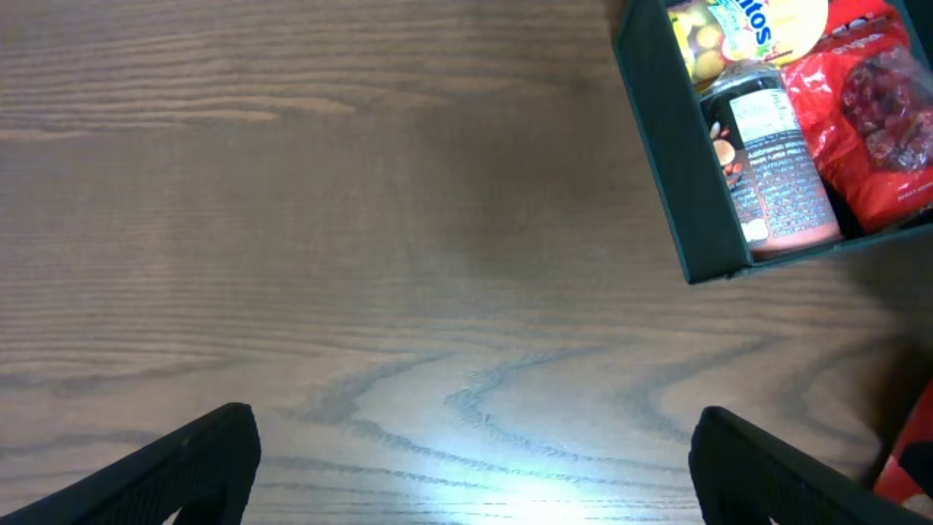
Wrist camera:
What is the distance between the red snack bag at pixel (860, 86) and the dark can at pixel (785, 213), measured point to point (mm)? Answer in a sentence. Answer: The direct distance between the red snack bag at pixel (860, 86) and the dark can at pixel (785, 213) works out to 106 mm.
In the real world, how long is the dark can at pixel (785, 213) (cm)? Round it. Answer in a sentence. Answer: The longest measurement of the dark can at pixel (785, 213) is around 10 cm.
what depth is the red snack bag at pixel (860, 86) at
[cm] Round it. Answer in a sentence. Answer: The distance from the camera to the red snack bag at pixel (860, 86) is 28 cm.
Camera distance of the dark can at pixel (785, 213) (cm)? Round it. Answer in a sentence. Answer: The dark can at pixel (785, 213) has a depth from the camera of 25 cm.
